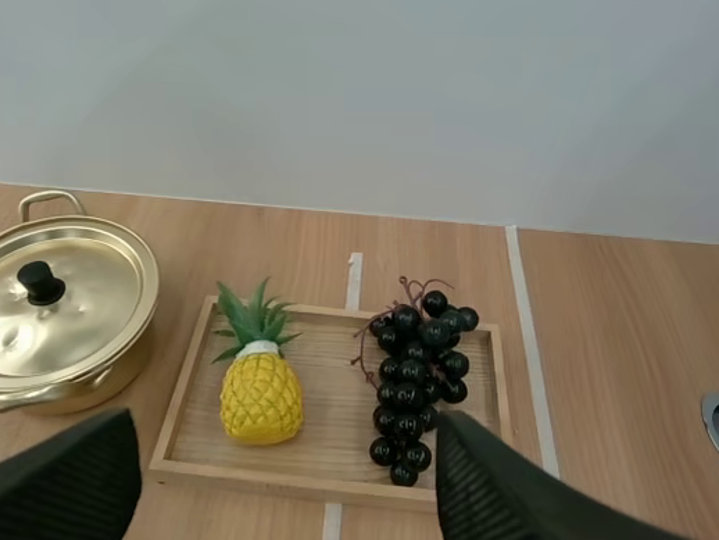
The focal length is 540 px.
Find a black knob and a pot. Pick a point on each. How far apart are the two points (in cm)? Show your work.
Black knob: pixel (46, 289), depth ≈ 39.6 cm
Pot: pixel (34, 322), depth ≈ 39.4 cm
Offset in the image plane ≈ 2.6 cm
Depth offset = 39.6 - 39.4 = 0.2 cm
Total distance = √(offset in the image plane² + depth offset²) = √(2.6² + 0.2²) = 2.6 cm
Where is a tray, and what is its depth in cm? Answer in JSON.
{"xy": [324, 462], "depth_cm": 40.5}
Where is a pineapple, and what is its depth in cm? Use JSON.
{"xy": [263, 412], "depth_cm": 37.1}
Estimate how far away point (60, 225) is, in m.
0.456
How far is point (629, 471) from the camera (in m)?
0.418
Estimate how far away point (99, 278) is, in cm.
42.4
